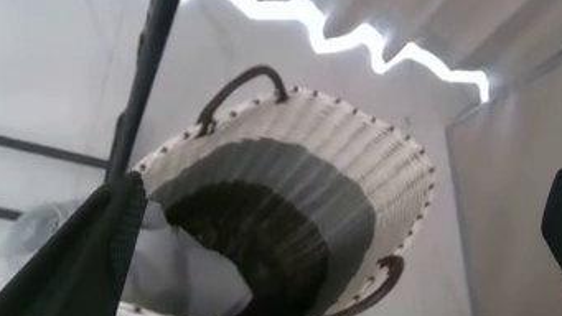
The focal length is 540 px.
the spot at [419, 160] camera distance: 855 millimeters
distance camera to the spot at [365, 290]: 668 millimeters
the spot at [289, 0] range from camera: 1441 millimeters
camera-to-spot at [513, 242] distance: 1240 millimeters
the spot at [262, 260] to the spot at [384, 203] depth separation: 162 millimeters
range to the spot at [496, 186]: 1327 millimeters
